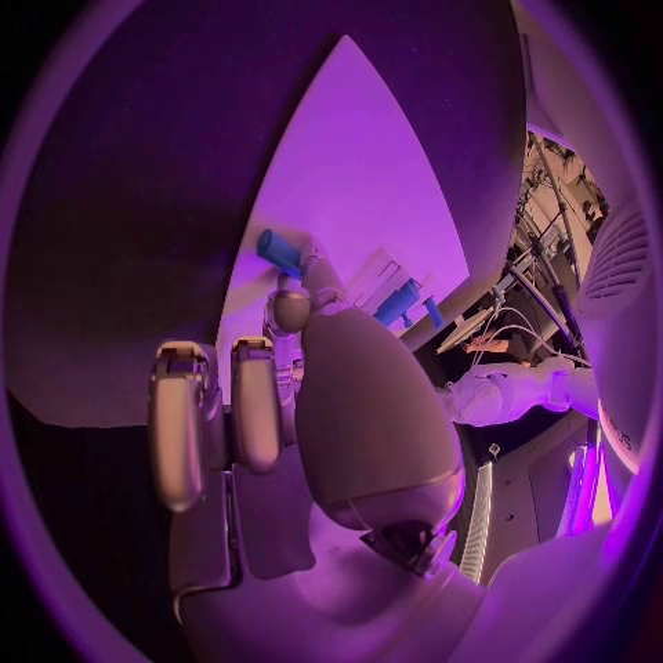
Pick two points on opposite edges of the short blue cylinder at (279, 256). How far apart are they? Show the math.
Physical span ≈ 1.4 cm
Edge pixels: (274, 265), (289, 244)
Span in pixels = √((289 - 274)² + (265 - 244)²) = 26 px
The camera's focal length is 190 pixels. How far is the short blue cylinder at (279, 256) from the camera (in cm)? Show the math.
Depth = focal length × physical span / span in pixels = 190 × 1.4 / 26 = 10.2 cm
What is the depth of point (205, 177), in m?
0.07
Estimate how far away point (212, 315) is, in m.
0.14
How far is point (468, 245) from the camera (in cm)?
21.8
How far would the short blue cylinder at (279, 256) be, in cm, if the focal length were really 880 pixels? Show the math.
Depth = focal length × physical span / span in pixels = 880 × 1.4 / 26 = 47.4 cm
